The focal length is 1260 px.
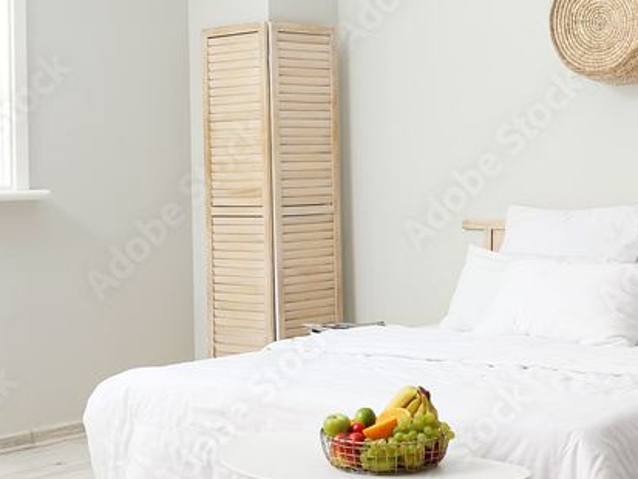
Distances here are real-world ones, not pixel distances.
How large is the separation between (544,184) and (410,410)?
257cm

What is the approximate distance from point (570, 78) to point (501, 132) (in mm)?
408

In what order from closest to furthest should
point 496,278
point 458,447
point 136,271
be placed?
point 458,447, point 496,278, point 136,271

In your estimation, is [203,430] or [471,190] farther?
[471,190]

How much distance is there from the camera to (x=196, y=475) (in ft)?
12.3

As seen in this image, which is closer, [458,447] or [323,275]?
[458,447]

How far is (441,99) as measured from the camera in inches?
223

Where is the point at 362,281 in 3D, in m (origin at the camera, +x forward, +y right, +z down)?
(5.99, 0.21, 0.20)

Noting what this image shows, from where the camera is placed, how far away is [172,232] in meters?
5.92

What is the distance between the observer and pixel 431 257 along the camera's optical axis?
5.74m

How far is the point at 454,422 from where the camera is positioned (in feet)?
10.7

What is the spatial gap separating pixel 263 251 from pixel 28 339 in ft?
3.53

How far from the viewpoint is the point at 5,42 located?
205 inches

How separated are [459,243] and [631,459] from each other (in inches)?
101

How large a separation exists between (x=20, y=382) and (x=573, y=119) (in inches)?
101

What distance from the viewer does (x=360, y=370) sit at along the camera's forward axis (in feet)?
13.0

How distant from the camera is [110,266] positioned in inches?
222

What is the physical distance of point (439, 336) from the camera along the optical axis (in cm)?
453

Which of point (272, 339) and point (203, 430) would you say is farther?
point (272, 339)

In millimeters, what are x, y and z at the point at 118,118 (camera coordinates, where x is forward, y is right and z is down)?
(5640, -902, -545)

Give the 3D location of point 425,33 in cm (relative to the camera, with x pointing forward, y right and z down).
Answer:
(571, 49, -94)

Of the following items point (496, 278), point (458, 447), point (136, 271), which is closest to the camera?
point (458, 447)

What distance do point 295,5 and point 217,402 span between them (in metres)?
2.60
